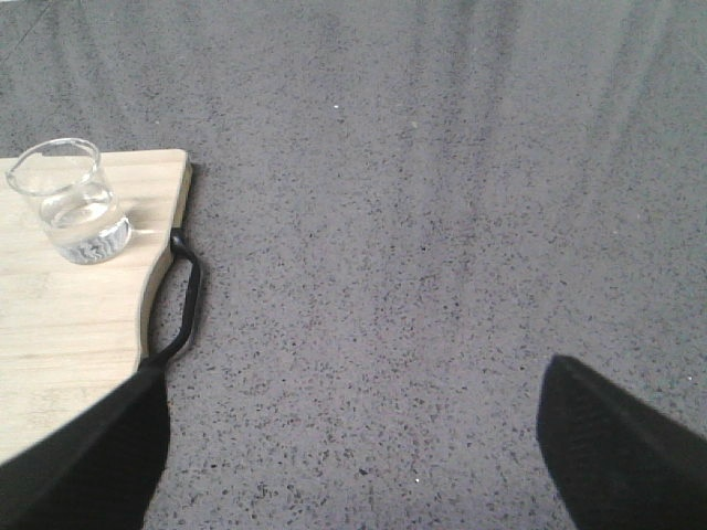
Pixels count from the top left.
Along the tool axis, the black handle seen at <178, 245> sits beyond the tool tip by 23.4 cm.
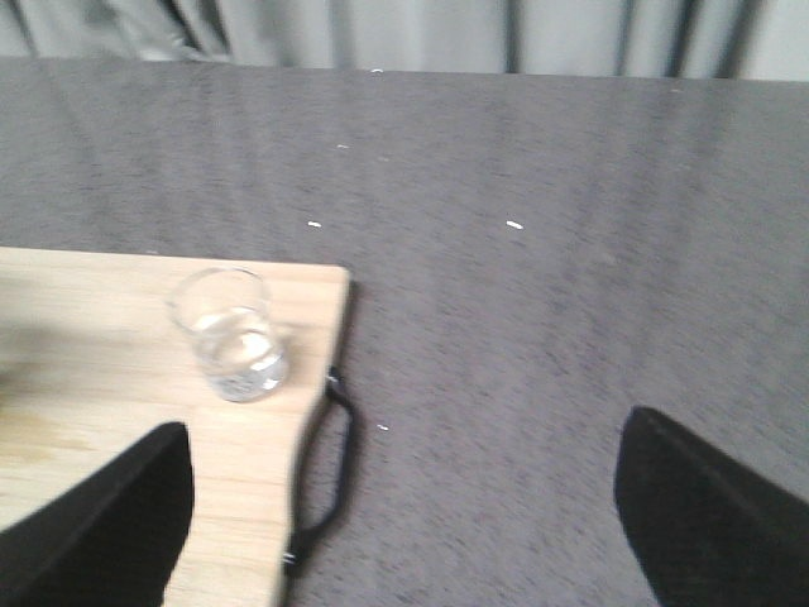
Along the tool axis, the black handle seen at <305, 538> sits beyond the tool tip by 13.4 cm.
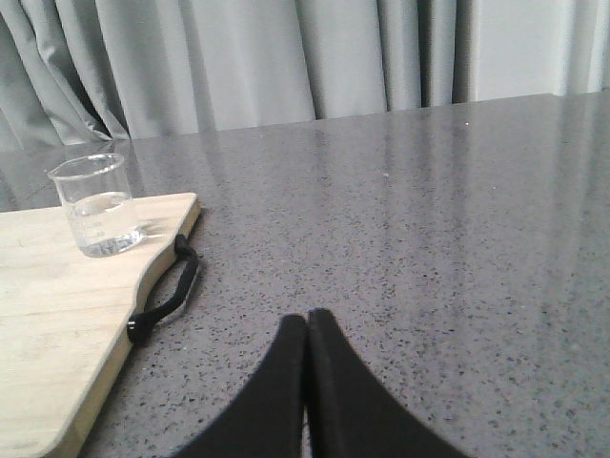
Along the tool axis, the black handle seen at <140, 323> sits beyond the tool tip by 12.5 cm.
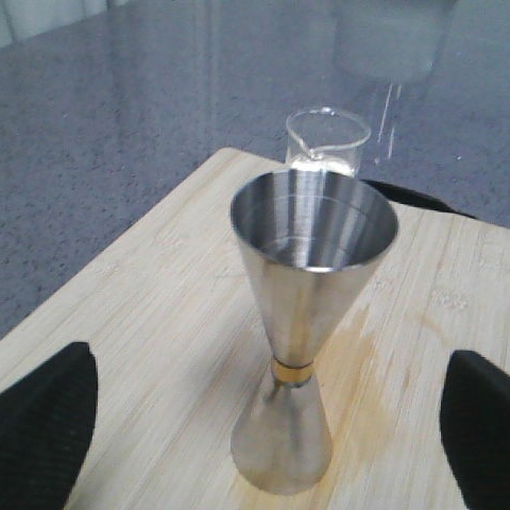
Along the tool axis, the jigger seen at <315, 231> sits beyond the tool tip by 6.1 cm.
